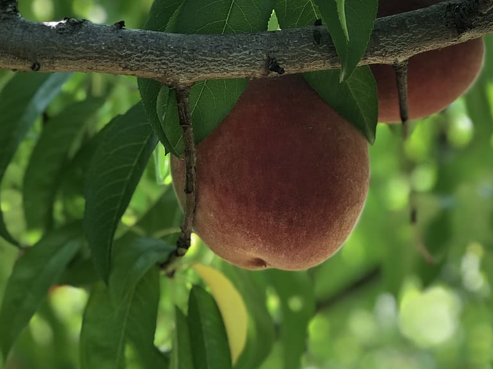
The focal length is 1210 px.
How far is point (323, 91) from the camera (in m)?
0.44
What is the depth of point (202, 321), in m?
0.49
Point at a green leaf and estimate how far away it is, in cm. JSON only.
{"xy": [221, 13], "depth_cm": 40.3}
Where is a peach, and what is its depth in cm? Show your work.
Location: (278, 178)
Edge pixels: (238, 266), (316, 94)
Size in pixels = sqrt((316 - 238)**2 + (266 - 94)**2) = 189 px
Real size ~ 6.9 cm
Depth = focal length * real size / size in pixels = 1210 * 6.9 / 189 = 44.2 cm
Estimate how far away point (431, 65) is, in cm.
48.9
